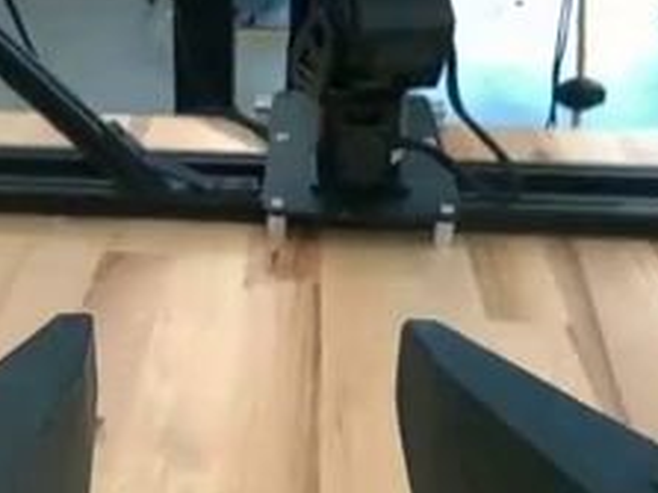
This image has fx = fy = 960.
Camera-to-spot at pixel column 650, row 252 range? 0.643 meters
hey which is further back, the spot at pixel column 89, row 75 or the spot at pixel column 190, row 172 the spot at pixel column 89, row 75
Along the camera's optical axis, how much farther is the spot at pixel column 237, row 225 than the spot at pixel column 202, row 423? 0.177 meters
Distance, the spot at pixel column 252, row 405 to the spot at pixel column 202, row 423? 0.028 meters
Between the spot at pixel column 252, row 405 and the spot at pixel column 255, row 196, which is at greater depth? the spot at pixel column 255, row 196
What's the length of the vector from the spot at pixel column 89, row 75 to the spot at pixel column 237, row 225? 2.575 meters
